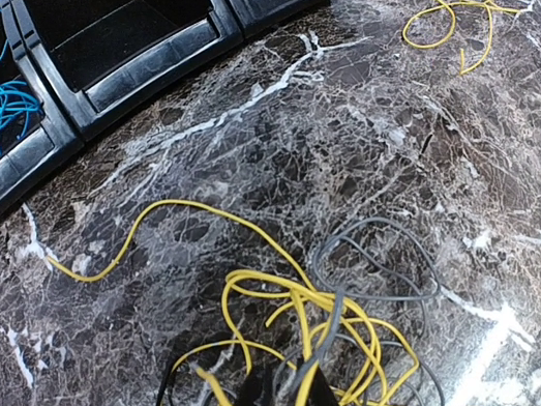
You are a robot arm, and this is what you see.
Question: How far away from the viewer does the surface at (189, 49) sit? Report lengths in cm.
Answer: 20.2

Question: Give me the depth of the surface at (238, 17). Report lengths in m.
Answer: 0.206

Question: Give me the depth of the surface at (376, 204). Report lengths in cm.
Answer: 18.6

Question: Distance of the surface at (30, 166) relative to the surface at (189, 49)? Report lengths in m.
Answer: 0.120

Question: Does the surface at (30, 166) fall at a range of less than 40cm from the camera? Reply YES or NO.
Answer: YES

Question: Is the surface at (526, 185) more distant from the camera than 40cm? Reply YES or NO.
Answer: NO

